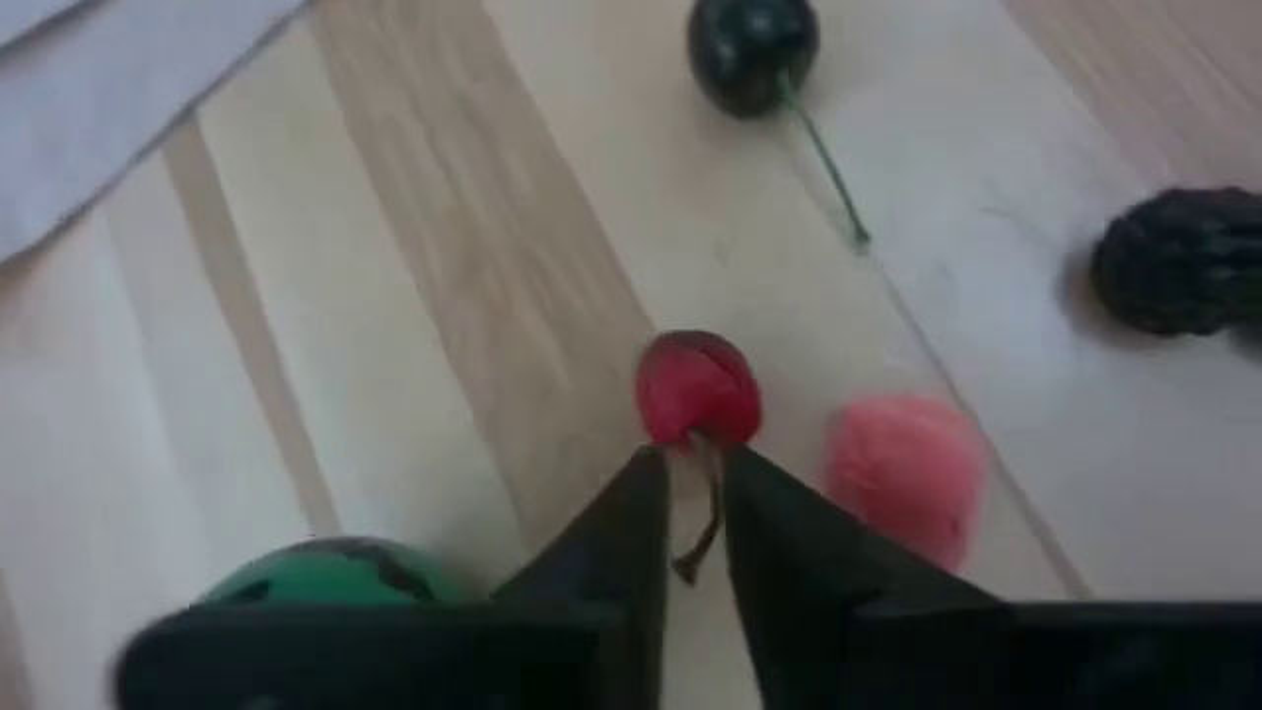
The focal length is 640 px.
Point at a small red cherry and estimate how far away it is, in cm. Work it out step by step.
Position in the image: (695, 387)
Edges: (635, 394), (756, 383)
Apparent size = √((756 − 635)² + (394 − 383)²) = 121 px
Real size ≈ 2.3 cm
Depth = focal length × real size / apparent size = 640 × 2.3 / 121 = 12.2 cm
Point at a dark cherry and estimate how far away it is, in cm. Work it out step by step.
Position in the image: (752, 48)
Edges: (691, 60), (813, 60)
Apparent size = 813 − 691 = 122 px
Real size ≈ 2.2 cm
Depth = focal length × real size / apparent size = 640 × 2.2 / 122 = 11.5 cm
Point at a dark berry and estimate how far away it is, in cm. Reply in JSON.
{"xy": [1184, 257], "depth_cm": 9.2}
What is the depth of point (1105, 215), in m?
0.108
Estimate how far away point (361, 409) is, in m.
0.154
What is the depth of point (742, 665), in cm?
12.0
